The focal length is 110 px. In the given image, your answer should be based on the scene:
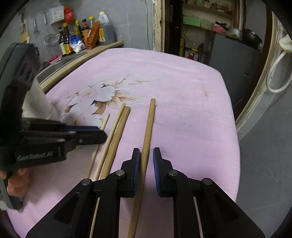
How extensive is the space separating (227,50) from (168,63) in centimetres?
78.4

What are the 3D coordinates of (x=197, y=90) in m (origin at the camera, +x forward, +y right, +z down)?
(0.198, 0.102, -0.062)

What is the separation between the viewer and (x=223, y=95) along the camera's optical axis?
0.192 m

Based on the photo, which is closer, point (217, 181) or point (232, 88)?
point (217, 181)

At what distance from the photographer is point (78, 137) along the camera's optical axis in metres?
0.109

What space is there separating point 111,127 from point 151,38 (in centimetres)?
62.2

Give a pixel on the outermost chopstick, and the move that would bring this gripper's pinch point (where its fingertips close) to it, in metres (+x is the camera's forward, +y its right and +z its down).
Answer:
(148, 128), offset (0.014, 0.004, -0.029)

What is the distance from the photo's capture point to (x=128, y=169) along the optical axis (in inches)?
3.32

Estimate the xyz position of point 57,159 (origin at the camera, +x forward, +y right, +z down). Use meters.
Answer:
(0.079, -0.083, 0.035)

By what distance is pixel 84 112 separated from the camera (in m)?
0.173

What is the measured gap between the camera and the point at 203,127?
141 mm

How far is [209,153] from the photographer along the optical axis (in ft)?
0.378

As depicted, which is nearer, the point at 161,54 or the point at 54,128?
the point at 54,128

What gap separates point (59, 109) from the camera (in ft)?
0.610

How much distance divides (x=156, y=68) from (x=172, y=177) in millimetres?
256

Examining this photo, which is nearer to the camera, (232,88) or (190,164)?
(190,164)

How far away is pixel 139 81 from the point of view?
22.5cm

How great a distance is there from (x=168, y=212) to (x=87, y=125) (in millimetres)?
159
